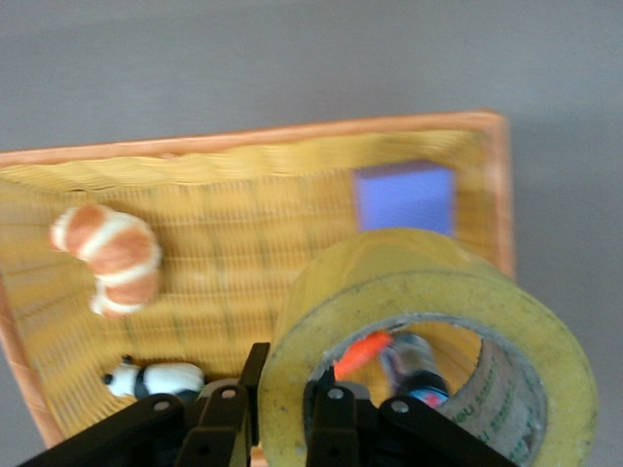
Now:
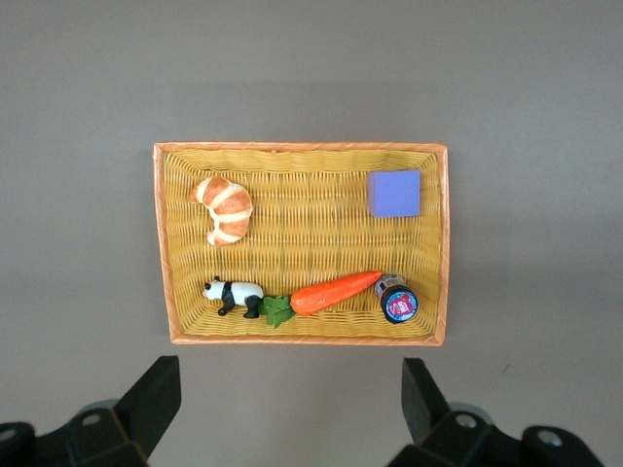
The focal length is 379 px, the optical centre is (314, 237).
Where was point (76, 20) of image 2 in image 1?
out of view
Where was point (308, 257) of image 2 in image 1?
[269, 314]
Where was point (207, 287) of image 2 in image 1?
[107, 380]
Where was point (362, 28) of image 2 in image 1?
out of view
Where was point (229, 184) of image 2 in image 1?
[108, 217]
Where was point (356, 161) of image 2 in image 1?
[329, 154]
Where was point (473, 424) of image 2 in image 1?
on the gripper
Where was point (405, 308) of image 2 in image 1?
hidden
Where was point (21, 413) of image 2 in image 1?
out of view
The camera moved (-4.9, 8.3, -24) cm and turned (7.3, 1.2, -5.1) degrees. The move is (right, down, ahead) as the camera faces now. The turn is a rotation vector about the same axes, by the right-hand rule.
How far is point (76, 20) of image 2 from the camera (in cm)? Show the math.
In image 1: out of view, so can't triangulate
Depth by eye ≈ 54.1 cm
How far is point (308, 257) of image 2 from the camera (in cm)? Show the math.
In image 1: (269, 314)
Lens distortion: small
With the camera's turn undone = (269, 314) rotated by (-7.3, -1.2, 5.1) degrees = (250, 361)
Disparity in y = 361 - 257 = 104 px
Pixels from centre = 361 - 237 = 124 px
Depth = (focal length × move down - pixels from centre × move ahead) / disparity = (379 × 8.3 - 124 × (-24)) / 104 = (3145.7 - (-2976)) / 104 = 6121.7 / 104 = 58.9 cm
